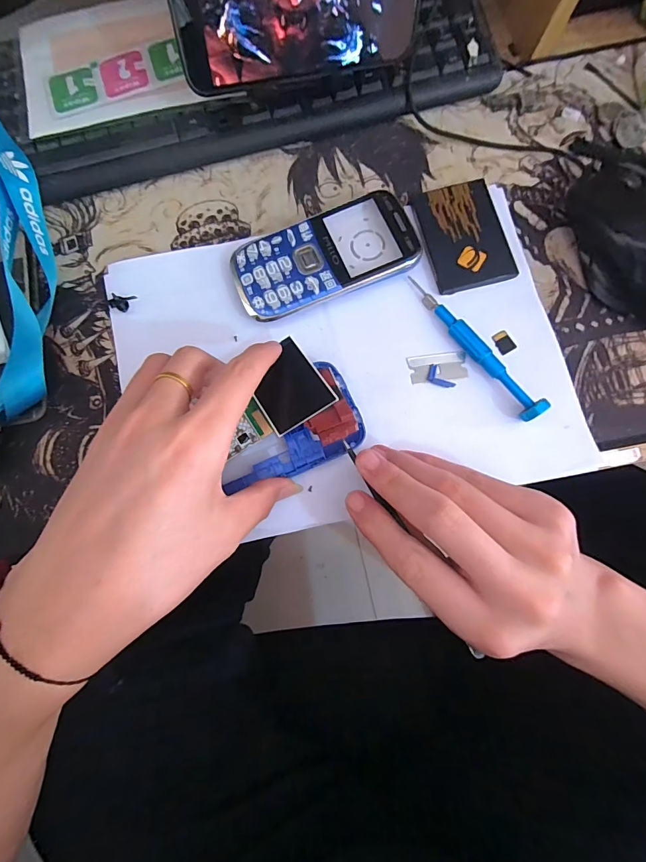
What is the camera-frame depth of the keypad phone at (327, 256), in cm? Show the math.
Edges: (237, 291), (411, 222)
Real size parallel to the image plane ≈ 12.8 cm
Size in the image = √((411 - 237)² + (291 - 222)²) = 187 px
Focal length ≈ 380 px
Depth = focal length × real size / size in the image = 380 × 12.8 / 187 = 26.0 cm
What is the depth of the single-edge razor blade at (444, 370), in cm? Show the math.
Edges: (409, 375), (467, 368)
Real size parallel to the image plane ≈ 3.8 cm
Size in the image = √((467 - 409)² + (375 - 368)²) = 58 px
Depth = focal length × real size / size in the image = 380 × 3.8 / 58 = 24.9 cm
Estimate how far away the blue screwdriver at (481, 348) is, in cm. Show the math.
Edges: (408, 278), (546, 411)
Real size parallel to the image plane ≈ 12.4 cm
Size in the image = √((546 - 408)² + (411 - 278)²) = 192 px
Depth = focal length × real size / size in the image = 380 × 12.4 / 192 = 24.5 cm
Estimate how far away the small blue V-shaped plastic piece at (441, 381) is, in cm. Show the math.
Edges: (430, 365), (449, 388)
Real size parallel to the image plane ≈ 2.0 cm
Size in the image = √((449 - 430)² + (388 - 365)²) = 30 px
Depth = focal length × real size / size in the image = 380 × 2.0 / 30 = 25.3 cm
